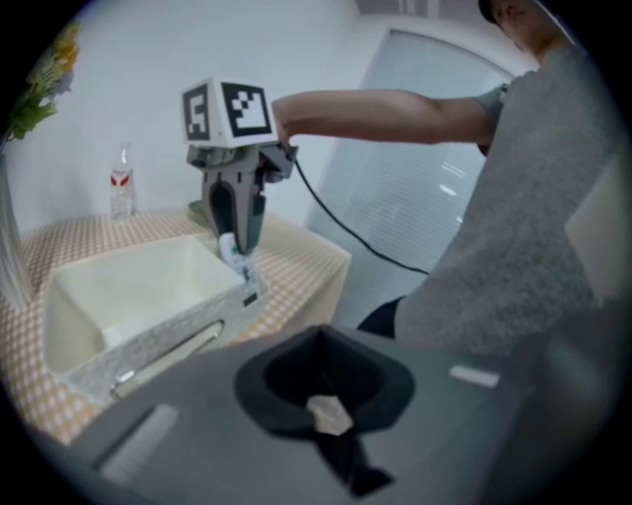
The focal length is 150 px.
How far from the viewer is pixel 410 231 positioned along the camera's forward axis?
0.654 meters

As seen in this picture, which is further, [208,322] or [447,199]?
[447,199]

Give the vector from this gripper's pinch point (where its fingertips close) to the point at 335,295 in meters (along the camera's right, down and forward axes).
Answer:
(0.084, 0.173, 0.654)

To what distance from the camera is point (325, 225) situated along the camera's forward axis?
2.636 ft

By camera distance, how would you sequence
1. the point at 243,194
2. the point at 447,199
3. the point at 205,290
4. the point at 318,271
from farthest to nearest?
1. the point at 447,199
2. the point at 318,271
3. the point at 205,290
4. the point at 243,194

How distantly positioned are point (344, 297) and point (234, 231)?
787mm

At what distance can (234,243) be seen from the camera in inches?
6.86

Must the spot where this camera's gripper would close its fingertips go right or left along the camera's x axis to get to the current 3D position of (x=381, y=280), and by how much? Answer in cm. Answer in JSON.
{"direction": "right", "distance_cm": 33.4}

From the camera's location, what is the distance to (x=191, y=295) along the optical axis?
0.635ft

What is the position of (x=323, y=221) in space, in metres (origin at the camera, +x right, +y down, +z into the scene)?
(0.031, -0.171, 0.802)

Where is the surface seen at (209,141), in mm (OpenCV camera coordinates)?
(-97, -100, 98)

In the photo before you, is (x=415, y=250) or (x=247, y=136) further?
(x=415, y=250)

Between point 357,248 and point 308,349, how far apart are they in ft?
2.355

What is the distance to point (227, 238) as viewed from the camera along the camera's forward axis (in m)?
0.167

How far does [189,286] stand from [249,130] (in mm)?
231

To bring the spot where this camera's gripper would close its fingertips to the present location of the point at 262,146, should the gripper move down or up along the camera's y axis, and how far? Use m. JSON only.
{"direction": "up", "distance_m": 0.158}

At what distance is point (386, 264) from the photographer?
2.393 feet

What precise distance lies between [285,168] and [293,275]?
0.265 metres

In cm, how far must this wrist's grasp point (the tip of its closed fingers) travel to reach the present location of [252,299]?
14.9

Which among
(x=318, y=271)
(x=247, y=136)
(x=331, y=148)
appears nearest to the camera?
(x=247, y=136)

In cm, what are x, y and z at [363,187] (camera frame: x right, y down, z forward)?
(23.0, -32.3, 69.0)

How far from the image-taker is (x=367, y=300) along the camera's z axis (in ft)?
2.637

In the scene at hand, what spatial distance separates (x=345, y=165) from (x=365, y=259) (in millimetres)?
507

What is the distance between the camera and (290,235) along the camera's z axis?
2.133ft

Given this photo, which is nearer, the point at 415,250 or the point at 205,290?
the point at 205,290

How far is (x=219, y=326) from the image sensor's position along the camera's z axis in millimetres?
134

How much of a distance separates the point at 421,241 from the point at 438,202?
0.206 metres
